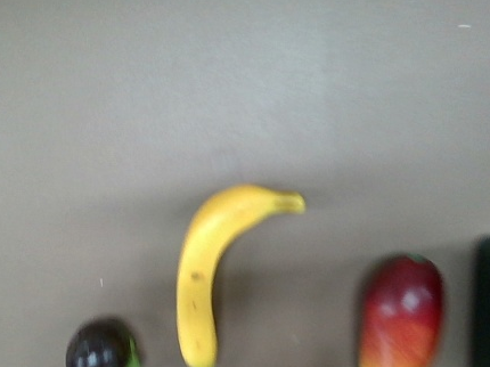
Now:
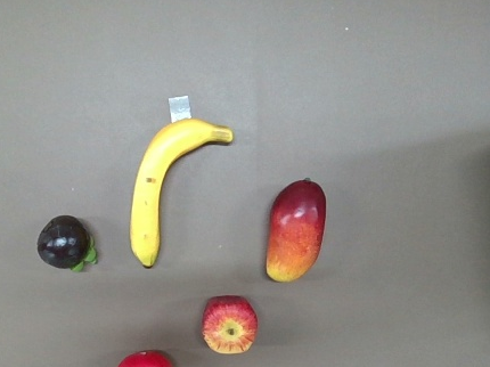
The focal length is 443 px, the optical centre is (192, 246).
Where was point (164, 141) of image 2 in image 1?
[211, 220]
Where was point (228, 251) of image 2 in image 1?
[306, 342]
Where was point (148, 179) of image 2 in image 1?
[194, 274]
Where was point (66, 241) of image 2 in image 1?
[100, 357]
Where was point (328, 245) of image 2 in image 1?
[443, 327]
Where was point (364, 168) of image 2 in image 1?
out of view
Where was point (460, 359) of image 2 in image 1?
out of view
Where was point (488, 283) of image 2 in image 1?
out of view
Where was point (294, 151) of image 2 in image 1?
[389, 208]
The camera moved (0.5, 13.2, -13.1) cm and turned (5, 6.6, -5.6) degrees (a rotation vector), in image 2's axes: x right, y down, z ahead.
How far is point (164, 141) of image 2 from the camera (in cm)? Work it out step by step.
In image 1: (211, 220)
Lens distortion: small
With the camera's turn undone = (211, 220) rotated by (-5, -6.6, 5.6) degrees = (161, 258)
Disparity in y = 258 - 141 = 117 px
Pixels from centre = 258 - 246 = 12 px
Depth = (focal length · move down - pixels from centre · move ahead) / disparity = (443 · 13.2 - 12 · (-13.1)) / 117 = (5847.6 - (-157.2)) / 117 = 6004.8 / 117 = 51.3 cm
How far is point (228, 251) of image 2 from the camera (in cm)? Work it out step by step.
In image 1: (306, 342)
Lens distortion: small
With the camera's turn undone = (306, 342) rotated by (-5, -6.6, 5.6) degrees = (243, 389)
Disparity in y = 389 - 251 = 138 px
Pixels from centre = 389 - 246 = 143 px
Depth = (focal length · move down - pixels from centre · move ahead) / disparity = (443 · 13.2 - 143 · (-13.1)) / 138 = (5847.6 - (-1873.3)) / 138 = 7720.9 / 138 = 55.9 cm
